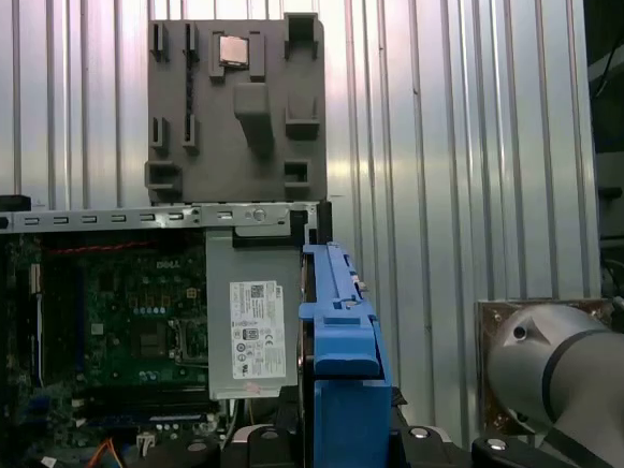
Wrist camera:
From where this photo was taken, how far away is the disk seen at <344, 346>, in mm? approx. 116 millimeters
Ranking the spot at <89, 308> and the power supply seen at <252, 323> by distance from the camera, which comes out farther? the spot at <89, 308>
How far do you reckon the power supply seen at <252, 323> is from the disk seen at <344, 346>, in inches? approx. 9.3 inches
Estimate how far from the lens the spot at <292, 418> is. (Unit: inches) approx. 5.2 inches
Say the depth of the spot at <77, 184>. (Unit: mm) approx. 499 millimeters
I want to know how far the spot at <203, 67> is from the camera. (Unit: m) approx. 0.504 meters
